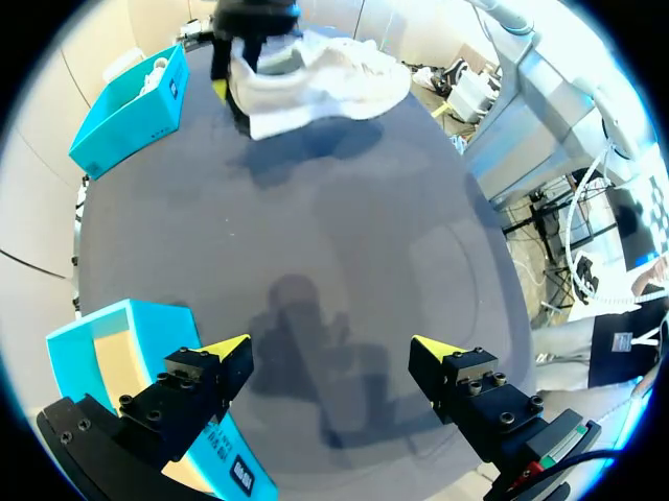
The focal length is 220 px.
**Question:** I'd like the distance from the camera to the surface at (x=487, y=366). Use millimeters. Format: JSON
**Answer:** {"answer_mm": 64}

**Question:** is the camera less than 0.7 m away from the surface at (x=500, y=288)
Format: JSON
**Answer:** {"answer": true}

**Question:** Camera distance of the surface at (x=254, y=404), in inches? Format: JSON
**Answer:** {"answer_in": 10.2}

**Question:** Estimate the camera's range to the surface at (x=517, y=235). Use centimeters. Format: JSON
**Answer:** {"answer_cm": 139.3}

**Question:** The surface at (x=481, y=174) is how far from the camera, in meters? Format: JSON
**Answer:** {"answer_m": 0.656}

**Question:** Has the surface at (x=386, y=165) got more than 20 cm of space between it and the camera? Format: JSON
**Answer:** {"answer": true}

